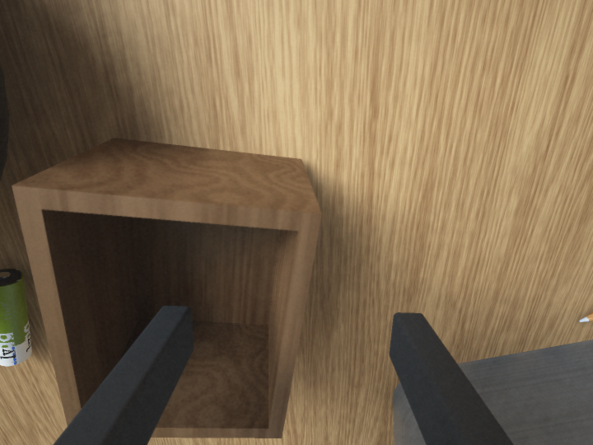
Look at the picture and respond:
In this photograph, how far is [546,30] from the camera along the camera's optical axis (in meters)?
0.135

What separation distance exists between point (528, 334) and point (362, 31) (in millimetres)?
202

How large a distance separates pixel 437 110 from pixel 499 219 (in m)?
0.069

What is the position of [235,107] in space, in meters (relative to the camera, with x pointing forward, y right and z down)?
(0.138, -0.025, -0.048)

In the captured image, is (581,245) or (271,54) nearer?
(271,54)

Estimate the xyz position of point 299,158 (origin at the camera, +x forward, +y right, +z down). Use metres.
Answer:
(0.149, 0.001, -0.029)

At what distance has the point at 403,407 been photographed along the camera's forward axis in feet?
0.679

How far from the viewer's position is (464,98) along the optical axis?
144 mm

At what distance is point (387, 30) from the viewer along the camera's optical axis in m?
0.131

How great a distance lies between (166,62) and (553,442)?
0.820ft

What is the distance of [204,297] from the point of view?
6.82 inches

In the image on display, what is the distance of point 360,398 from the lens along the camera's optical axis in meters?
0.221

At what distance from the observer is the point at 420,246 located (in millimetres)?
174

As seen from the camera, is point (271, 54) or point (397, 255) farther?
point (397, 255)

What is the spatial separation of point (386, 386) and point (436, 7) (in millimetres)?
209

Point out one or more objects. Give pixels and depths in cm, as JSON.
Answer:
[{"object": "battery", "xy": [13, 319], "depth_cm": 15.9}, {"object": "bin", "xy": [175, 265], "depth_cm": 16.4}]

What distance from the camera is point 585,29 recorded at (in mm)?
136

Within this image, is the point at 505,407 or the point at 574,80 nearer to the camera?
the point at 574,80
